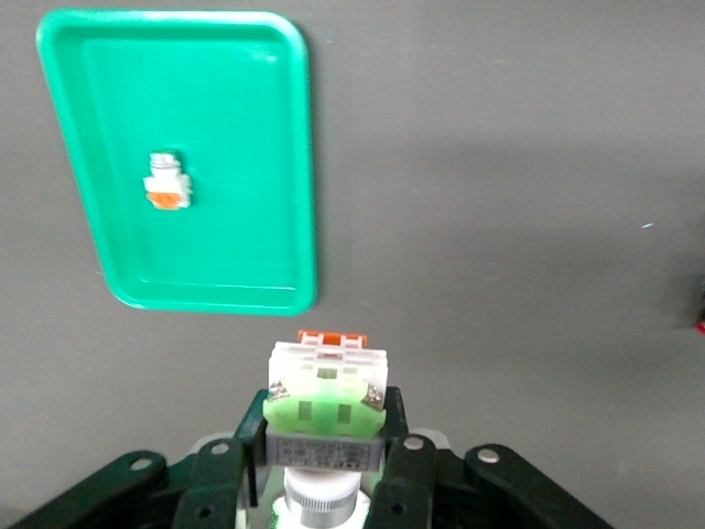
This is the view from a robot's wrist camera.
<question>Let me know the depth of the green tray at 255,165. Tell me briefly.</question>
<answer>Close to 48.0 centimetres.</answer>
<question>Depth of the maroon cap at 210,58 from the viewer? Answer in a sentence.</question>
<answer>I can't answer that: there isn't a maroon cap in the photo.</answer>
